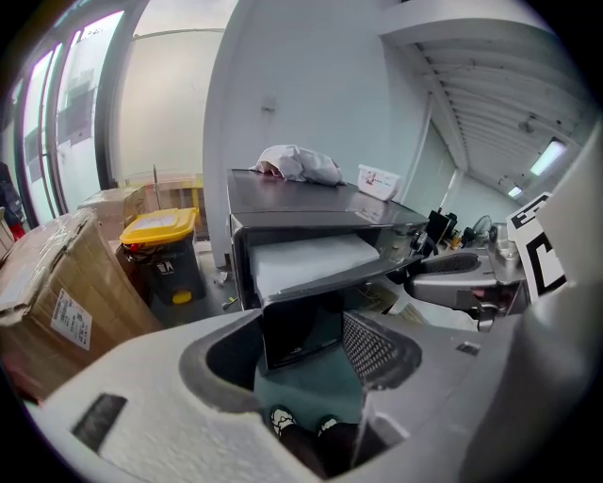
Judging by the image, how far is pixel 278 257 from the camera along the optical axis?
0.149 m

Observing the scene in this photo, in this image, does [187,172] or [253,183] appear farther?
[187,172]

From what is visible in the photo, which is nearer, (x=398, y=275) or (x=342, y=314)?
(x=342, y=314)

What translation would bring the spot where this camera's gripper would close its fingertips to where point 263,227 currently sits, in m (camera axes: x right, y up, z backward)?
(-0.044, 0.064, -0.022)

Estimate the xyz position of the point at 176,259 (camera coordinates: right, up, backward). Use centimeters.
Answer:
(-63.2, -10.7, -58.3)

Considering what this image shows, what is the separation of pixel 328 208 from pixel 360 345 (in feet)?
0.606

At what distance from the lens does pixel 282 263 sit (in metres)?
0.143

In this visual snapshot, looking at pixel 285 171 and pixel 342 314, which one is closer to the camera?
pixel 342 314

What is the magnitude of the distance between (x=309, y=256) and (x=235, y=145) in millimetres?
918

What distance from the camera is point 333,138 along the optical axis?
95.9cm

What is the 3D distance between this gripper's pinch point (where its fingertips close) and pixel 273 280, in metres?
0.041

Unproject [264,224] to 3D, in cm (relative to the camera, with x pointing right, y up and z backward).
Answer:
(-3.5, 1.4, -13.5)

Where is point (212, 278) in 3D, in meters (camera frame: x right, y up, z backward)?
(-0.693, -0.314, -0.989)

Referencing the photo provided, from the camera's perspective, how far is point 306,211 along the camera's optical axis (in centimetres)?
18.6

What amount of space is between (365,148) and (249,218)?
143.9cm

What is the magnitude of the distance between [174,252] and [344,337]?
2.596ft

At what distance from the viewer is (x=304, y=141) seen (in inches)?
35.11

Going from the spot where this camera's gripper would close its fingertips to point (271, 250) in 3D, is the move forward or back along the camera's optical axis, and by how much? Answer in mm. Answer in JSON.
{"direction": "forward", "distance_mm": 40}

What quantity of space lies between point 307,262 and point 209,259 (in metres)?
1.302

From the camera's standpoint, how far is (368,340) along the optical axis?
0.072m

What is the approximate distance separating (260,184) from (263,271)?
218 mm

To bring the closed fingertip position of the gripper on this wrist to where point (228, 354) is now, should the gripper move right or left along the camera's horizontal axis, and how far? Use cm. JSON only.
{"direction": "left", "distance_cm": 5.0}

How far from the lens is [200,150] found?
837 millimetres

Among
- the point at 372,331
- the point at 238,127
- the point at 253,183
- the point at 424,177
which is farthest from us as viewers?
the point at 424,177

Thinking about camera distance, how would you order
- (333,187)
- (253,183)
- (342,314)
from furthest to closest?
(333,187) > (253,183) > (342,314)

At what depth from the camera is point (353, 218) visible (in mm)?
200

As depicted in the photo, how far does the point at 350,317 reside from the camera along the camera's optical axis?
96 millimetres
